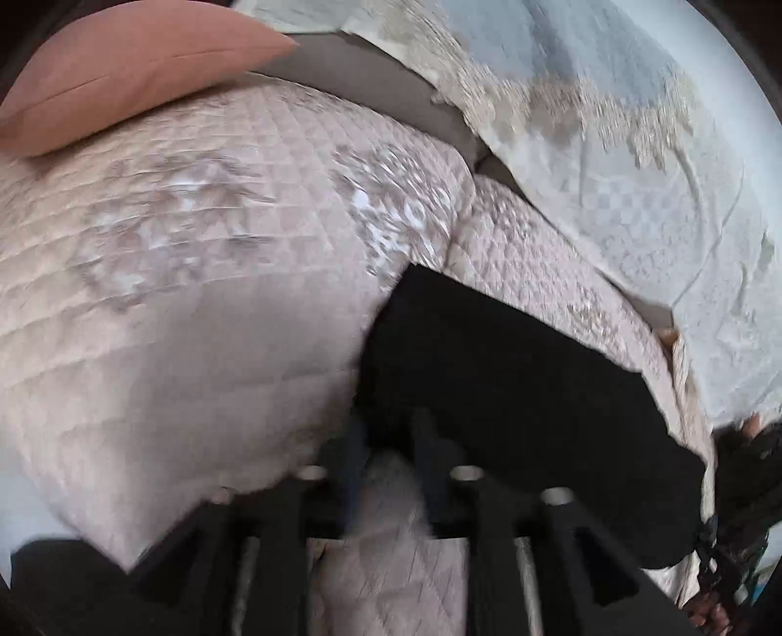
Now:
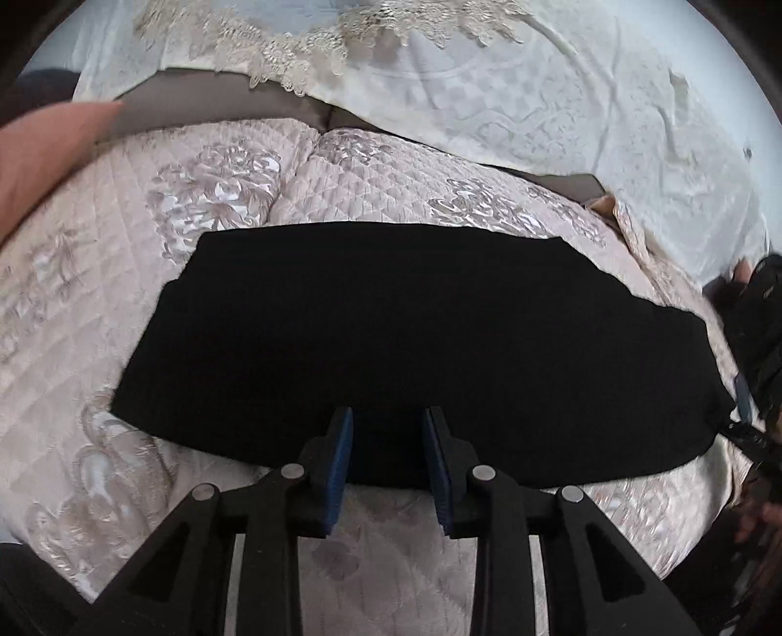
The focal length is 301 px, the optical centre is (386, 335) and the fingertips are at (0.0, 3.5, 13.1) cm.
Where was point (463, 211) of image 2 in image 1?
[587, 324]
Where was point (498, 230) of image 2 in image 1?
[605, 351]
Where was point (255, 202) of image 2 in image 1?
[438, 240]
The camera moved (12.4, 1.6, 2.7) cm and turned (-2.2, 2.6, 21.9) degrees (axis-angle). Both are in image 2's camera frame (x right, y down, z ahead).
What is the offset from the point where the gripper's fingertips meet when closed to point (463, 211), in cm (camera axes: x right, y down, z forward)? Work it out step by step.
Match in image 1: (587, 324)
Lens distortion: too large to triangulate
Depth: about 28.3 cm
Right of the camera: about 8.0 cm
Down from the camera: about -12.7 cm
From the fingertips = (right, down, depth) - fingertips = (8.0, -12.7, 28.3) - (0.0, 3.5, 13.1) = (8.0, -16.2, 15.2) cm
If I closed now, would that point be between the fingertips? no
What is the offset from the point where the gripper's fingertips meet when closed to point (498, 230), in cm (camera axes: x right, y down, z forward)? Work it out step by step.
Match in image 1: (605, 351)
Lens distortion: too large to triangulate
Depth: about 27.6 cm
Right of the camera: about 11.3 cm
Down from the camera: about -10.6 cm
From the fingertips = (right, down, depth) - fingertips = (11.3, -10.6, 27.6) - (0.0, 3.5, 13.1) = (11.3, -14.1, 14.5) cm
If I closed now, would that point be between the fingertips? no
